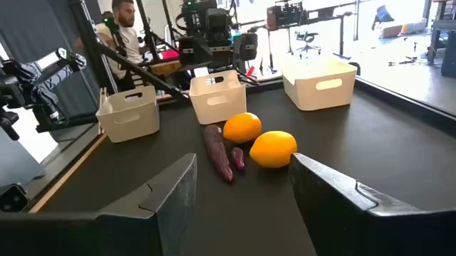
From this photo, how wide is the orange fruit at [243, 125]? Roughly 0.076 m.
